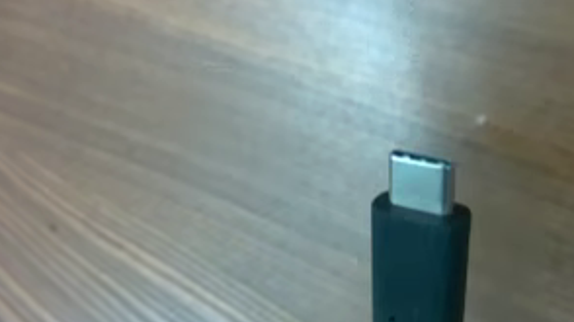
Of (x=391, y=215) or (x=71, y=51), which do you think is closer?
(x=391, y=215)

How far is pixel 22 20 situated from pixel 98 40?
0.291ft

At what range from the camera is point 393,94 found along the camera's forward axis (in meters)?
0.33

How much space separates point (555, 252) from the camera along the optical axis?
0.890ft

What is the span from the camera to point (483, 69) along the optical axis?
307mm

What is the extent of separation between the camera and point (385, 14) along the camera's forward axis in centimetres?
34.5

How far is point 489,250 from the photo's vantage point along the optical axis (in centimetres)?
28.9

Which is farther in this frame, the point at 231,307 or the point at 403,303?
the point at 231,307

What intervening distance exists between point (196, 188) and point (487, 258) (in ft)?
0.61

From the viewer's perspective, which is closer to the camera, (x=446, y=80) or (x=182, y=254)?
(x=446, y=80)

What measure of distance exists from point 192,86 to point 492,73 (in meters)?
0.20

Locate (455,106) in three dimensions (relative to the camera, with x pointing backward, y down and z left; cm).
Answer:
(-31.2, -2.8, -8.6)

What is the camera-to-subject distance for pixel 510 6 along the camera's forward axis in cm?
30.4

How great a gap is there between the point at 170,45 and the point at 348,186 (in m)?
0.17

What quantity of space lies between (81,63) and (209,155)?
142 mm

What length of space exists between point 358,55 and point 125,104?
17.4cm

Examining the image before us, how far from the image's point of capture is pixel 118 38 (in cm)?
46.4

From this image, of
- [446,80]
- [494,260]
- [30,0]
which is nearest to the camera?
[494,260]

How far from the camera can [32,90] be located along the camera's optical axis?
0.51m

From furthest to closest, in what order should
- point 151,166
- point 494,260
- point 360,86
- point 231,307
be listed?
point 151,166
point 231,307
point 360,86
point 494,260

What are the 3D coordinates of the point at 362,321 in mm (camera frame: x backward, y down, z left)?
(-322, 82, -39)

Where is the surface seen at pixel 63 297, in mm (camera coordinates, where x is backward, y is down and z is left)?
(-450, 90, 143)

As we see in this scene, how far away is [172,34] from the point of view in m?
0.43
